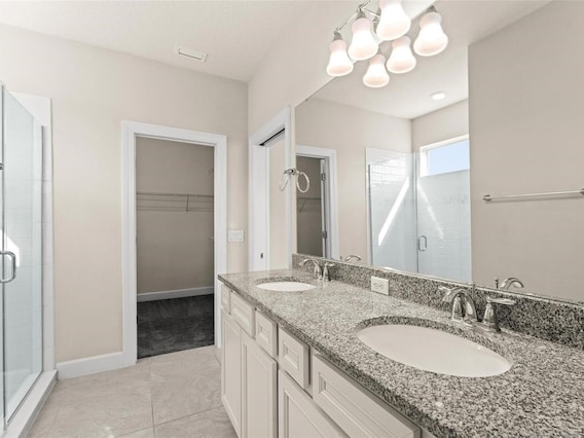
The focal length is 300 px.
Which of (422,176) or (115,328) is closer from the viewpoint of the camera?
(422,176)

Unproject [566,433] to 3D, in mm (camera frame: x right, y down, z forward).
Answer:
(424, 331, 449)

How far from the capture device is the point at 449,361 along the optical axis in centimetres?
87

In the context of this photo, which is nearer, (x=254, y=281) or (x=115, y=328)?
(x=254, y=281)

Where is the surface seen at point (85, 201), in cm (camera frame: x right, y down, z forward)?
(-167, -15, 255)

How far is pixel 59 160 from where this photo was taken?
2.47 meters

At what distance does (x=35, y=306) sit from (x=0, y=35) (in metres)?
2.00

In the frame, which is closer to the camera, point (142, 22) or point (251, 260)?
point (142, 22)

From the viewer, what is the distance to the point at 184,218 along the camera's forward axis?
5001mm

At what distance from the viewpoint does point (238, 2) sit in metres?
2.09

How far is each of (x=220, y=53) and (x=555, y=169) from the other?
2.66 meters

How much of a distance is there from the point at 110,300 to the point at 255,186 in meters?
1.58

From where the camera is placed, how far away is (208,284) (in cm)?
513

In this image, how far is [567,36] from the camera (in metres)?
0.80

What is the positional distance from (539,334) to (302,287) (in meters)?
1.14

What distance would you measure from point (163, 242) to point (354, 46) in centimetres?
426

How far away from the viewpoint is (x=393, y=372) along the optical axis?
2.14 ft

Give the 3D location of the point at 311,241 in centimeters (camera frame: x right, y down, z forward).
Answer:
(14, 15, 209)

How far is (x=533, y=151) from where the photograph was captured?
34.3 inches

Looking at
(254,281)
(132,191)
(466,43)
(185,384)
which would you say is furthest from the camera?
(132,191)

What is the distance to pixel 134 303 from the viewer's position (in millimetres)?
2677

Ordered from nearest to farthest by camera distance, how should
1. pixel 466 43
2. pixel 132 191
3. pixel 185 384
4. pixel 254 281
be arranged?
pixel 466 43 → pixel 254 281 → pixel 185 384 → pixel 132 191

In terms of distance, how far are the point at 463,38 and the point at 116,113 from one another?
2651mm
